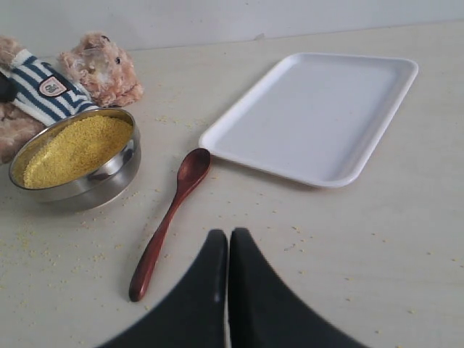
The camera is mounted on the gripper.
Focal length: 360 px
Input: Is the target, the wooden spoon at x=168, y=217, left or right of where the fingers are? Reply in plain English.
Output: My answer: left.
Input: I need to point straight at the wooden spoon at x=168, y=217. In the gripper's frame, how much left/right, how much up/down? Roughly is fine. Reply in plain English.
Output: Go 6 centimeters left and 10 centimeters down.
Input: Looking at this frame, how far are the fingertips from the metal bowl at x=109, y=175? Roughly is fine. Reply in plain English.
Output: About 27 centimeters straight-line.
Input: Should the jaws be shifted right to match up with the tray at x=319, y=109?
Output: yep
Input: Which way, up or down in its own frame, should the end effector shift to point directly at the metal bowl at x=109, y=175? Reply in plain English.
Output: It's down.
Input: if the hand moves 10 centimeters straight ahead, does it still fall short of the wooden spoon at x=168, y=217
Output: yep
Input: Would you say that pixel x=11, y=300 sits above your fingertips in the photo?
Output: Nope.
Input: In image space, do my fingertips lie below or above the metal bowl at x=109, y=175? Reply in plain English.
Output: The fingertips appear below the metal bowl at x=109, y=175 in the image.
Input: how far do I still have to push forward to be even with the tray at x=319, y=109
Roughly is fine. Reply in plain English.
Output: 34 centimeters or so.
